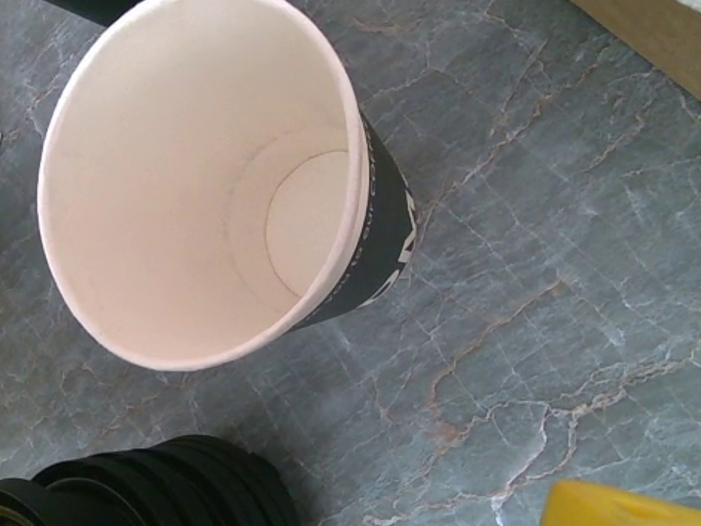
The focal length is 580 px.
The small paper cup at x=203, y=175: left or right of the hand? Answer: left
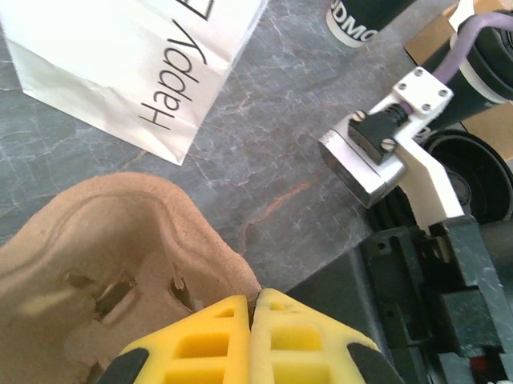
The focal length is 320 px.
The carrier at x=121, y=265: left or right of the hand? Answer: left
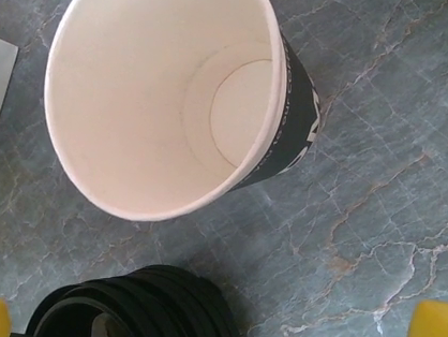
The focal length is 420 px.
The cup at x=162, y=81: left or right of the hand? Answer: left
